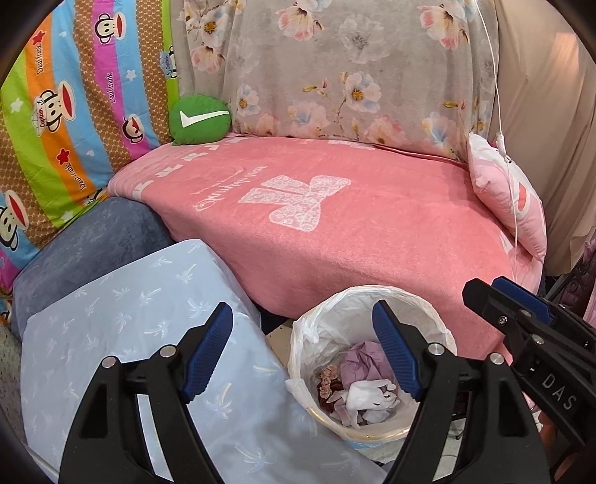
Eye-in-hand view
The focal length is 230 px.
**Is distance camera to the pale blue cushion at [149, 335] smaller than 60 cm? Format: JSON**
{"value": true}

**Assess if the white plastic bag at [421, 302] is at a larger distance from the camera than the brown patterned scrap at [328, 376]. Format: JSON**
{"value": false}

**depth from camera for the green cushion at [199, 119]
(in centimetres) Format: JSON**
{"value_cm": 99.1}

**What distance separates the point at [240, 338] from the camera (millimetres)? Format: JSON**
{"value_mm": 315}

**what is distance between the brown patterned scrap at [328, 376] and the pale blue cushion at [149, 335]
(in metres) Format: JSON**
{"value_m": 0.364}

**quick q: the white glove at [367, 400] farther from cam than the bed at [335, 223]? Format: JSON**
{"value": false}

